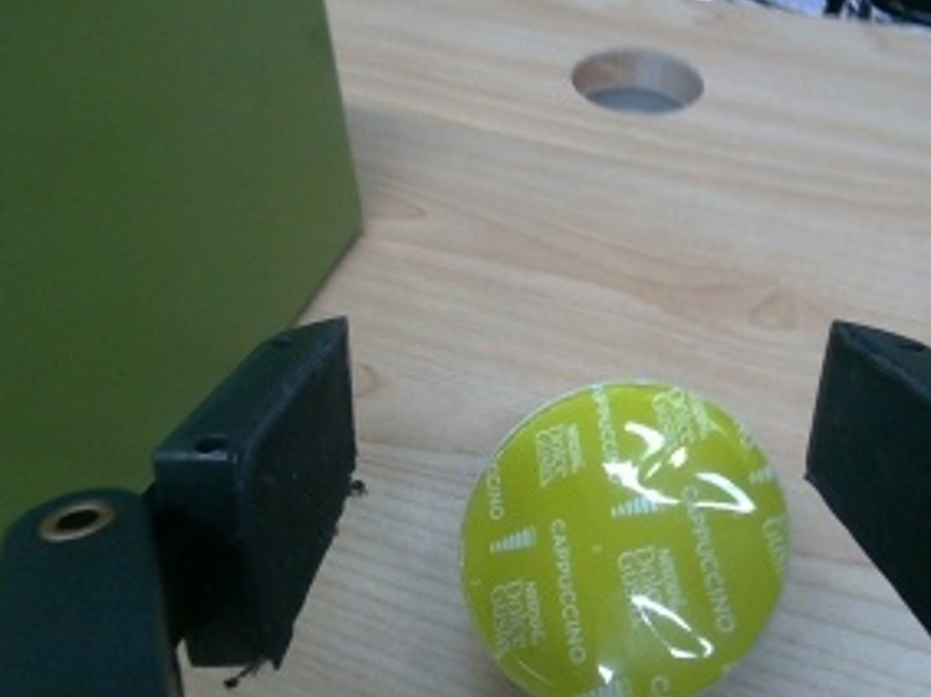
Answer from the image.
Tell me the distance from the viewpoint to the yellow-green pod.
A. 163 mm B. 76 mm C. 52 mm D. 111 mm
D
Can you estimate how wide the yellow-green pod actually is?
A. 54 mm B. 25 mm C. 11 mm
A
